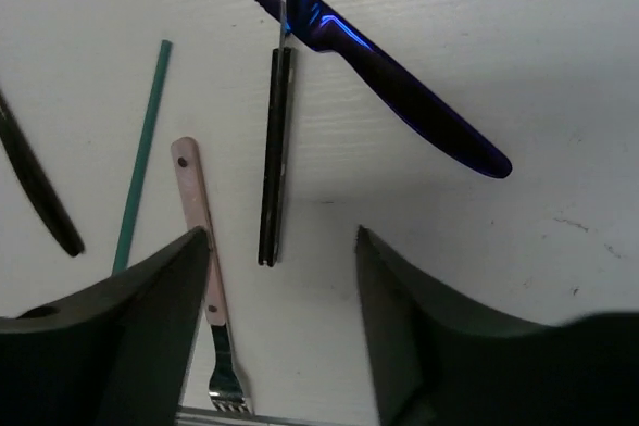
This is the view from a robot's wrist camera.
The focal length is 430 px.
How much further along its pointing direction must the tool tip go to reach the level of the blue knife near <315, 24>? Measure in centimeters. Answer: Approx. 9.4cm.
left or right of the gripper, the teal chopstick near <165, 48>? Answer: Left.
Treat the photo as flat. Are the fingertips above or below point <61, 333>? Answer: Above.
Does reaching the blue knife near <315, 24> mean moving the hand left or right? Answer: Right.
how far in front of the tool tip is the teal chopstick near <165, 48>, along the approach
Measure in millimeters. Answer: Approx. 105mm.
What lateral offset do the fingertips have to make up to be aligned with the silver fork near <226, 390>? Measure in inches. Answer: Left: 1.7in.
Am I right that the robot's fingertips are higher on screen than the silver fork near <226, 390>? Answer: Yes.
